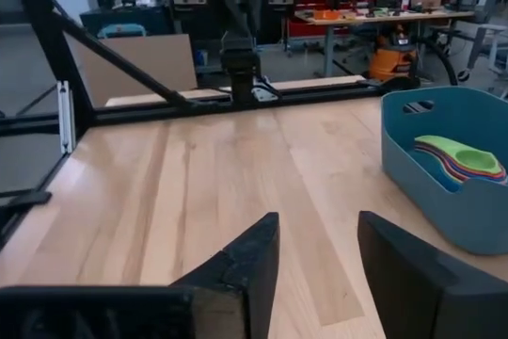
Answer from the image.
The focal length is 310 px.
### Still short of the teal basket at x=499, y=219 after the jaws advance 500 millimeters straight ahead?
No.

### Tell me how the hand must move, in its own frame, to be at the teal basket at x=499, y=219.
214 millimeters right; 106 millimeters down; 188 millimeters forward.

